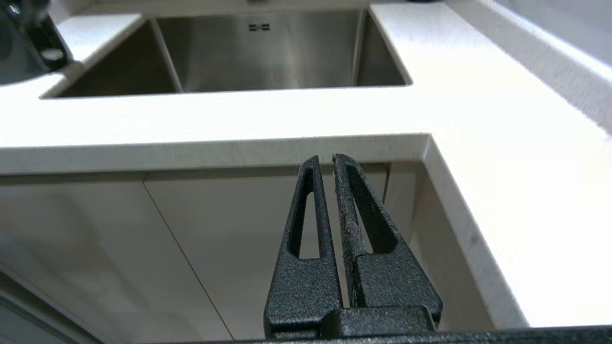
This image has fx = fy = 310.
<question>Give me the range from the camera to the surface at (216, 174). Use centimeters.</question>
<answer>about 38.2 cm</answer>
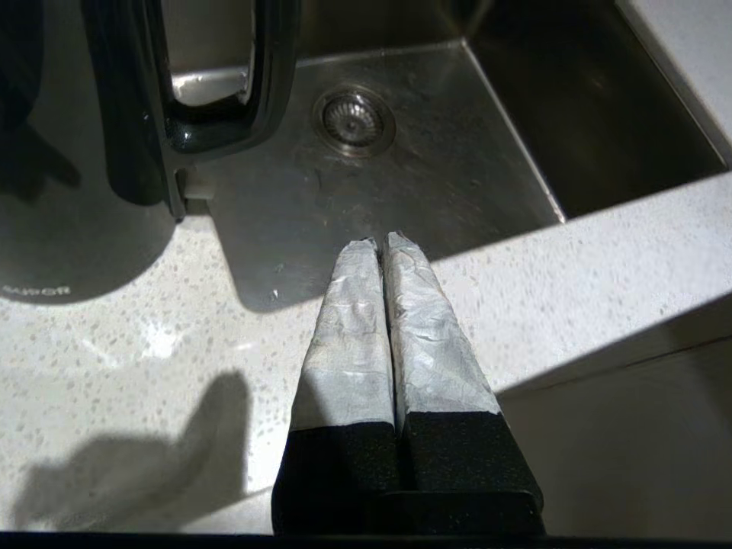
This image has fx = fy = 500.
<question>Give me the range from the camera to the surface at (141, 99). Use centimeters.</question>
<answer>about 19.6 cm</answer>
